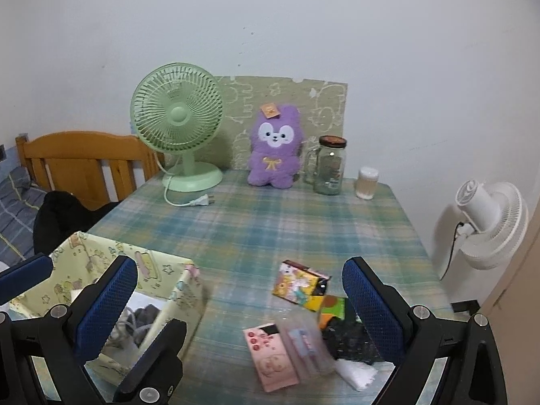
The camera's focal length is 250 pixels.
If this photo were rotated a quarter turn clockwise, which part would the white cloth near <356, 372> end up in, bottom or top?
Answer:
Bottom.
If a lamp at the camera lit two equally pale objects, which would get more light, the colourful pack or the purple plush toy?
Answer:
The colourful pack.
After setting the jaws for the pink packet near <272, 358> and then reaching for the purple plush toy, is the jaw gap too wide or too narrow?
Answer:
Too narrow.
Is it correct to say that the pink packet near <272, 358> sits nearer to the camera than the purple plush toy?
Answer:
Yes.
